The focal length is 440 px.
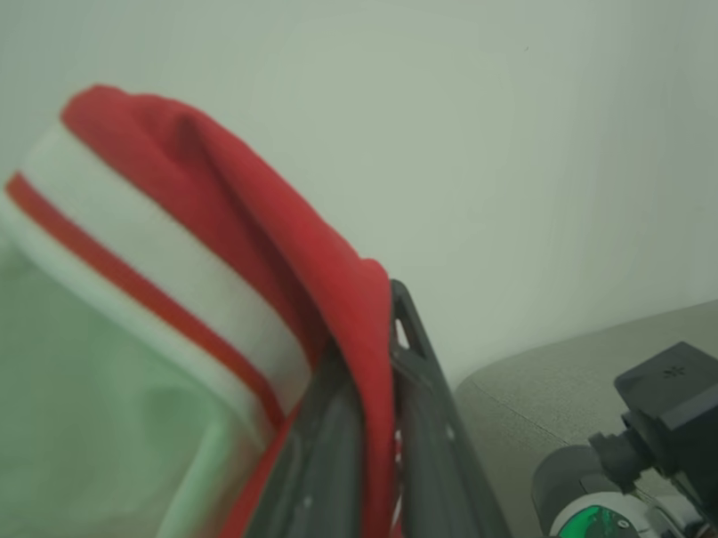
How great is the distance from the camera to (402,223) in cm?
66.7

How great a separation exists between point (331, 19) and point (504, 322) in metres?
0.58

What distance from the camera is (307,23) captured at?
534mm

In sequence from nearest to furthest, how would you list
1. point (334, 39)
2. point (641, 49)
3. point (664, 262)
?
point (334, 39), point (641, 49), point (664, 262)

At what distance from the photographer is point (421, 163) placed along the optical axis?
654mm

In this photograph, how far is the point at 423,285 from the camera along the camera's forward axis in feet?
2.31

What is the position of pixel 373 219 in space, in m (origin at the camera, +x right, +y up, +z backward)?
(0.023, 0.075, -0.644)

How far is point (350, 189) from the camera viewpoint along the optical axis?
2.030ft

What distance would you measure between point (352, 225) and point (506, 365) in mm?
388

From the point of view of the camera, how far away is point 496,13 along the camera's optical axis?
2.084 ft

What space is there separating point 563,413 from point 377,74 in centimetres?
54.3

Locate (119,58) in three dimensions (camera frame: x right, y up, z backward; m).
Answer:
(-0.254, 0.225, -0.460)

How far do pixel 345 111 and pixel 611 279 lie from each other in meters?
0.67

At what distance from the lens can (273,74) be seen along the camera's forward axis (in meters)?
0.53

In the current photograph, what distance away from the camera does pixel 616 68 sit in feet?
2.39

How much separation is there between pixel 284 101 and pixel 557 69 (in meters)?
0.47

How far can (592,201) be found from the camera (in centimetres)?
81.5

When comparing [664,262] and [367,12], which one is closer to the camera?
[367,12]

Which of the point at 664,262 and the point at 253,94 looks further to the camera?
the point at 664,262

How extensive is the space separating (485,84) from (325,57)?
0.865ft

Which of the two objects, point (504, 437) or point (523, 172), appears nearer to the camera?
point (504, 437)

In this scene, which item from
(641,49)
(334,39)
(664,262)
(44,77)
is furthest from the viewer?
(664,262)

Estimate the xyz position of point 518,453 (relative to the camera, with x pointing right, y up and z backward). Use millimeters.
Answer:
(221, -255, -579)
